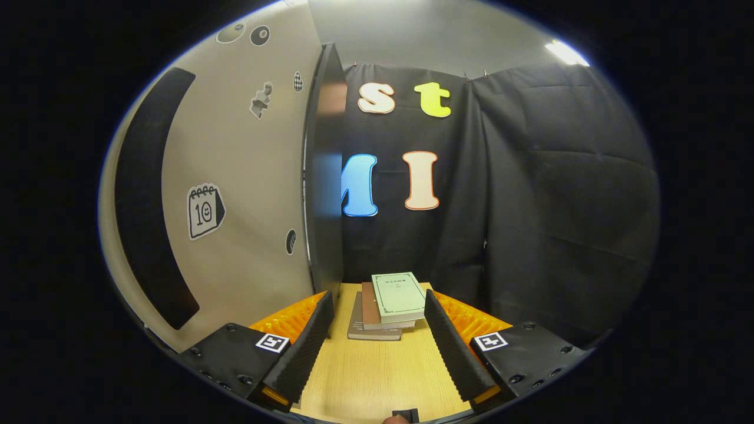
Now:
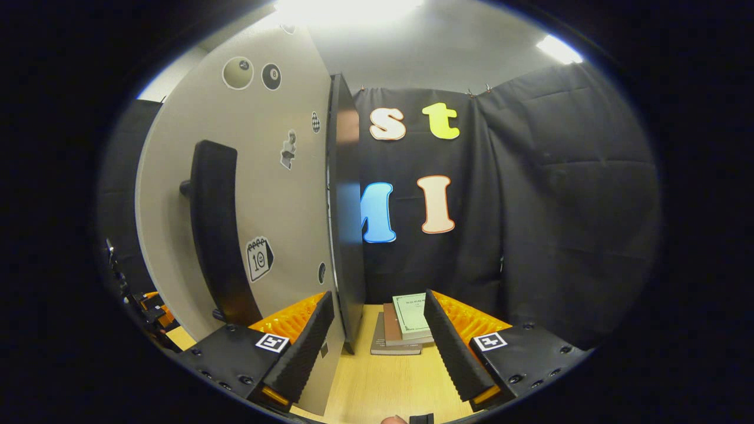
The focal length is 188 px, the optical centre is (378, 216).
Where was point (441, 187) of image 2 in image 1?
[427, 163]
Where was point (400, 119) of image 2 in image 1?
[391, 94]
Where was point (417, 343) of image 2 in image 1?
[396, 327]
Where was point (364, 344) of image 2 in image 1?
[341, 327]
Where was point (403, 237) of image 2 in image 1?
[385, 212]
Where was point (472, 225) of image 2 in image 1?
[457, 205]
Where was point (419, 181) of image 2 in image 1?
[405, 156]
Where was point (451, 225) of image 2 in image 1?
[435, 202]
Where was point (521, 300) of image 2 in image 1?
[504, 288]
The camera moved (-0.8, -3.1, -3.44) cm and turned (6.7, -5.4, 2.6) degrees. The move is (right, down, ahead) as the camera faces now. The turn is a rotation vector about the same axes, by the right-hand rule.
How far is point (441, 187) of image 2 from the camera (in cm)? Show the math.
In image 1: (427, 163)
Lens distortion: too large to triangulate
Depth ≈ 88.4 cm
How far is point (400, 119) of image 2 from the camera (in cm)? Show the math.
In image 1: (391, 94)
Lens distortion: too large to triangulate
Depth ≈ 87.2 cm
